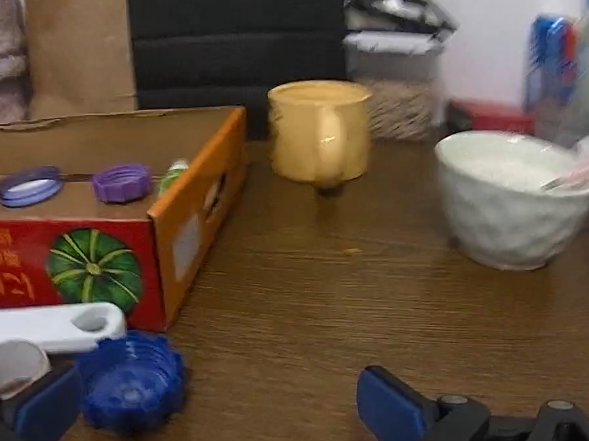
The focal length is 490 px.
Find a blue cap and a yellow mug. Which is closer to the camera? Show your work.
Blue cap: at (130, 377), depth ~ 20.7 cm
Yellow mug: at (320, 119), depth ~ 38.6 cm
Compare the depths: 20.7 < 38.6
Answer: blue cap
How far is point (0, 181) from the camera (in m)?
0.460
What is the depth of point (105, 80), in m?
0.605
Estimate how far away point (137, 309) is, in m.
0.260
